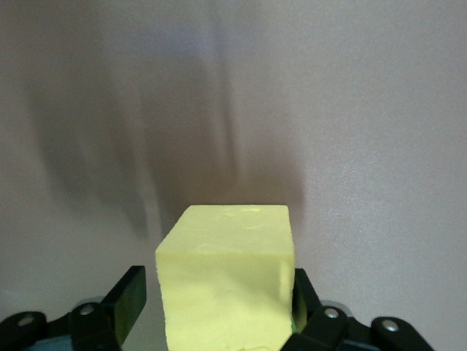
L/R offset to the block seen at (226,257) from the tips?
right: 0.6 cm
